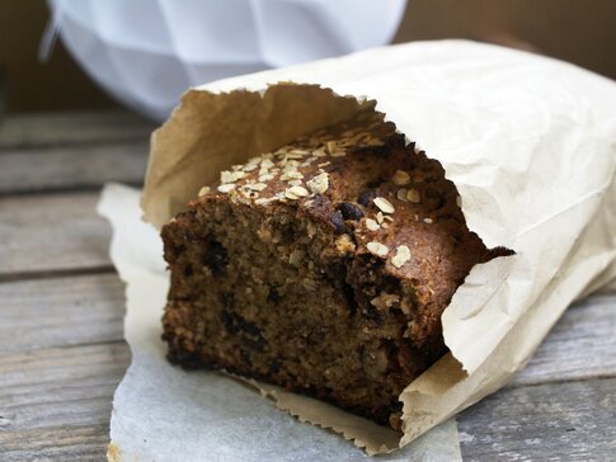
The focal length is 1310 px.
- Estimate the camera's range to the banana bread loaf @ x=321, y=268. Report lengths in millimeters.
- 506 mm
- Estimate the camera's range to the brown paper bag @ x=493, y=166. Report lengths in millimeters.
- 507 mm
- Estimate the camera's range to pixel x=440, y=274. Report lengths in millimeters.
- 495 mm
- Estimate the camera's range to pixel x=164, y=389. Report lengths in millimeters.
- 537 mm
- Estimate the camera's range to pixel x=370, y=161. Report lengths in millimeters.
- 537 mm
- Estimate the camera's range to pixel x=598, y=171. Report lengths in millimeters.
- 557 mm
